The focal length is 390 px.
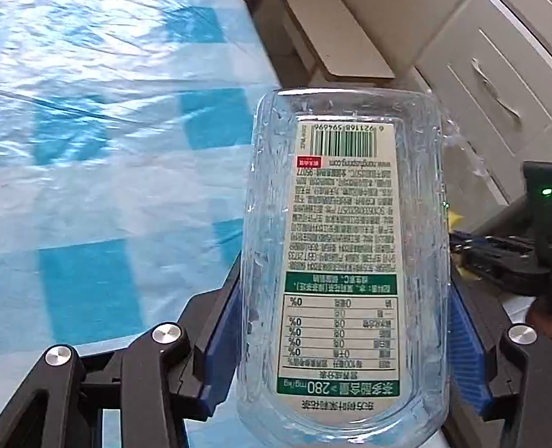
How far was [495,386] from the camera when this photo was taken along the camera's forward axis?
65 millimetres

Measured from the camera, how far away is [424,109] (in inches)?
4.28

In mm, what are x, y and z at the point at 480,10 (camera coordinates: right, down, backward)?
(338, -355, -511)

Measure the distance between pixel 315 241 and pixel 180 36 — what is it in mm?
277

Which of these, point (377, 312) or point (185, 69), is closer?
point (377, 312)

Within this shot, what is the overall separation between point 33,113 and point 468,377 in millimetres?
279

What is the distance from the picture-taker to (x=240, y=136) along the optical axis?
10.87 inches

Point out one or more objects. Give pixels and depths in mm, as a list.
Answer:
- bottle (344, 281): 97 mm

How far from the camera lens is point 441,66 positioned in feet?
2.021

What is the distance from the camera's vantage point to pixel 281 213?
0.347 feet

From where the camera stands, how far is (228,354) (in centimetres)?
9.6

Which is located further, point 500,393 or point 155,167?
point 155,167

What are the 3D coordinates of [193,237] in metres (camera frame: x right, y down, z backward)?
(-0.050, 0.009, -0.229)

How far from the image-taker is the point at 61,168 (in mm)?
216

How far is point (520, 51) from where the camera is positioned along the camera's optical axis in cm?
47.1

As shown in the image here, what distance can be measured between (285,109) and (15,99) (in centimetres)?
22.4

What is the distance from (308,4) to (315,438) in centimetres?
81.8

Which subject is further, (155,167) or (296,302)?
(155,167)
